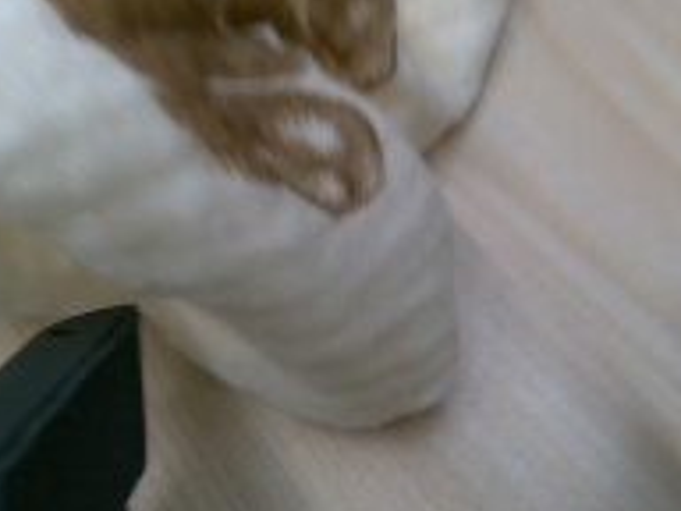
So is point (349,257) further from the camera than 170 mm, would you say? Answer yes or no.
No.
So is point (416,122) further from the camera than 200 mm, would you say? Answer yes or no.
No.
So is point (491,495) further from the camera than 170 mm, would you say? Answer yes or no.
No.
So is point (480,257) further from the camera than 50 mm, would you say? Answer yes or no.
Yes.
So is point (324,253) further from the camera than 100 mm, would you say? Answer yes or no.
No.
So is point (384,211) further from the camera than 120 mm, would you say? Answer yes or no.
No.
